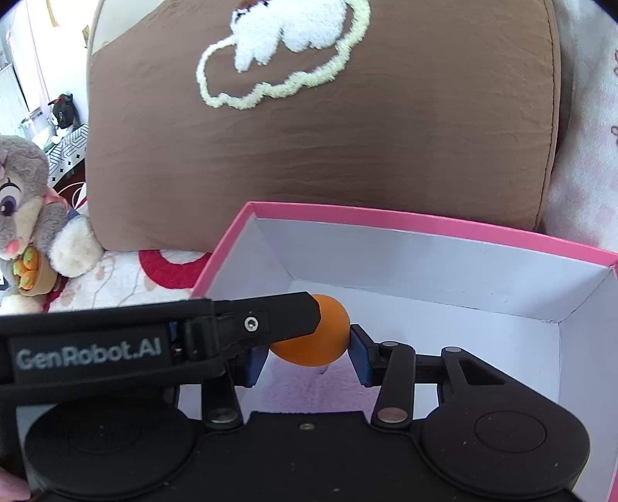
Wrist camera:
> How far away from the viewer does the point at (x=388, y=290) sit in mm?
249
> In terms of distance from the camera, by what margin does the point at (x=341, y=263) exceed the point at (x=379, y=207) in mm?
49
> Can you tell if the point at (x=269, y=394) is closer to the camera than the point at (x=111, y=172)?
Yes.
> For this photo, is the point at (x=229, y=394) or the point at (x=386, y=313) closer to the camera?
point at (x=229, y=394)
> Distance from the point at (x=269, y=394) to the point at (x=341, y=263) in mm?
119
